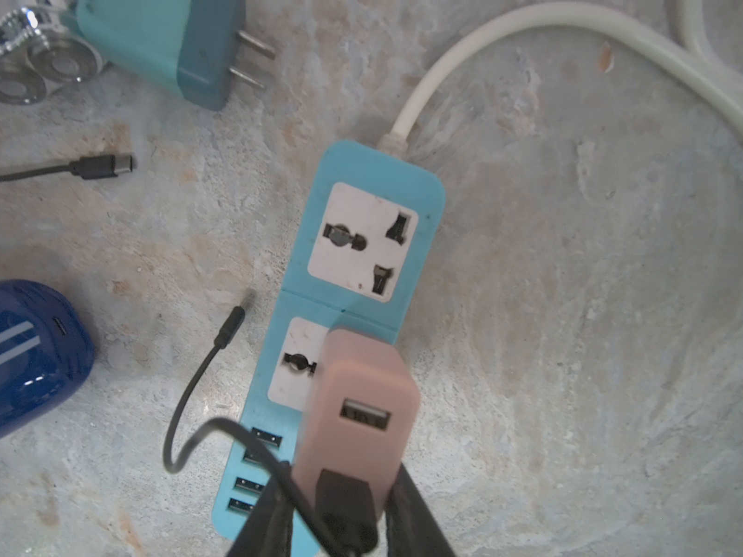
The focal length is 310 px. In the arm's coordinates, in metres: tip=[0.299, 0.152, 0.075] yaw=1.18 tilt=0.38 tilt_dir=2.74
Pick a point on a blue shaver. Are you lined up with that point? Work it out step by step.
Blue shaver: at (0, 351)
Spot straight below the gripper: (339, 474)
Offset right in the image ≈ -0.135 m
Offset up in the image ≈ 0.026 m
Image right, in the arm's axes = (cos(yaw), sin(yaw)) = (cos(1.18), sin(1.18)) = (0.381, 0.925)
Image up, in the arm's axes = (-sin(yaw), cos(yaw)) = (-0.925, 0.381)
Move = offset right × image right + offset up × image up = -0.135 × (0.381, 0.925) + 0.026 × (-0.925, 0.381) = (-0.075, -0.115) m
Goal = tip + move = (0.299, 0.152) + (-0.075, -0.115) = (0.224, 0.037) m
Length of the move = √((-0.075)² + (-0.115)²) = 0.137 m
Lined up (within 0.02 m)? 0.137 ≥ 0.02, so no
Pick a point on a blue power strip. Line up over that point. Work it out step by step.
Blue power strip: at (312, 298)
Spot straight below the gripper: (339, 474)
Offset right in the image ≈ -0.011 m
Offset up in the image ≈ 0.047 m
Image right, in the arm's axes = (cos(yaw), sin(yaw)) = (cos(1.18), sin(1.18)) = (0.381, 0.925)
Image up, in the arm's axes = (-sin(yaw), cos(yaw)) = (-0.925, 0.381)
Move = offset right × image right + offset up × image up = -0.011 × (0.381, 0.925) + 0.047 × (-0.925, 0.381) = (-0.048, 0.008) m
Goal = tip + move = (0.299, 0.152) + (-0.048, 0.008) = (0.251, 0.160) m
Length of the move = √((-0.048)² + 0.008²) = 0.049 m
Lined up before moving (within 0.02 m)? 0.049 ≥ 0.02, so no
